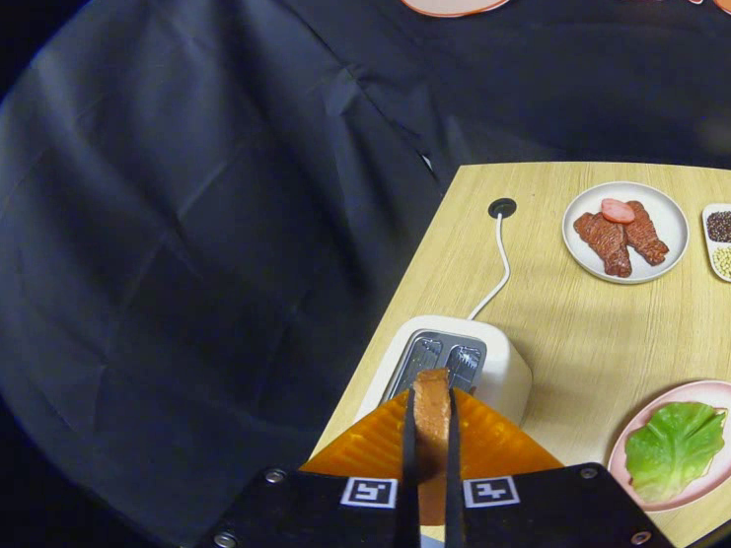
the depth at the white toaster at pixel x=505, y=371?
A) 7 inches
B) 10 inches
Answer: B)
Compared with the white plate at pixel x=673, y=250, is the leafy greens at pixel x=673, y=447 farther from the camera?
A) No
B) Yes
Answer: A)
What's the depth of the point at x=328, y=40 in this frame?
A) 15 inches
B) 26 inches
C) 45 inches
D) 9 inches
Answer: B)
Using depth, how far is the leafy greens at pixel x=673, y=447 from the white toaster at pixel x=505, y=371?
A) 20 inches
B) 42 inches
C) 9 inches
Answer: C)
